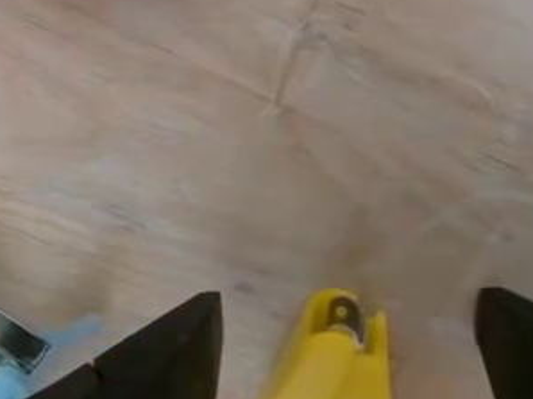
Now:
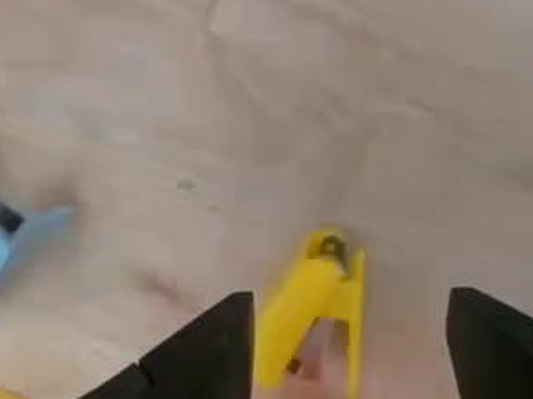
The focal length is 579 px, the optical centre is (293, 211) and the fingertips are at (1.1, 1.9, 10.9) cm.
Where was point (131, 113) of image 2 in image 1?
[178, 200]
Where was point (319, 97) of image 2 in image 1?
[421, 182]
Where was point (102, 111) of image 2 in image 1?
[141, 198]
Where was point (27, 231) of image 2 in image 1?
[50, 355]
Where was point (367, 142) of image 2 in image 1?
[482, 237]
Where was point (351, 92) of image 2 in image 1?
[464, 176]
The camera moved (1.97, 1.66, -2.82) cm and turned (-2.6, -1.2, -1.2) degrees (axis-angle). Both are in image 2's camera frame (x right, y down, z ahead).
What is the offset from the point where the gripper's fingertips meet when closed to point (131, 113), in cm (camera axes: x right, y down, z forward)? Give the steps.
Same point in image 1: (178, 200)
Lens distortion: small
Without the rotation = (178, 200) rotated by (2.6, 1.2, 1.2) degrees = (191, 171)
Disparity in x = 191 − 131 = 60 px
Pixels from centre = 191 − 293 = -102 px
Depth = (focal length × move right − pixels from centre × move ahead) / disparity = (579 × 1.97 − (-102) × (-2.82)) / 60 = (1140.63 − 287.64) / 60 = 852.99 / 60 = 14.2 cm
Right of the camera = (x − centre x) × depth / focal length = (131 − 293) × 14.2 / 579 = -4.0 cm
Down from the camera = (y − centre y) × depth / focal length = (113 − 211) × 14.2 / 579 = -2.4 cm
From the fingertips = (right, down, depth) − fingertips = (-4.0, -2.4, 14.2) − (1.1, 1.9, 10.9) = (-5.1, -4.3, 3.3) cm
Between the fingers? no
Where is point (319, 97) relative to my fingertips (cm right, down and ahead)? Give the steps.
Same point in image 1: (421, 182)
Lens distortion: small
Without the rotation = (421, 182) rotated by (2.6, 1.2, 1.2) degrees = (435, 158)
Disparity in x = 435 − 319 = 116 px
Pixels from centre = 435 − 293 = 142 px
Depth = (focal length × move right − pixels from centre × move ahead) / disparity = (579 × 1.97 − 142 × (-2.82)) / 116 = (1140.63 − (-400.44)) / 116 = 1541.07 / 116 = 13.3 cm
Right of the camera = (x − centre x) × depth / focal length = (319 − 293) × 13.3 / 579 = 0.6 cm
Down from the camera = (y − centre y) × depth / focal length = (97 − 211) × 13.3 / 579 = -2.6 cm
From the fingertips = (right, down, depth) − fingertips = (0.6, -2.6, 13.3) − (1.1, 1.9, 10.9) = (-0.5, -4.5, 2.4) cm
Between the fingers? no
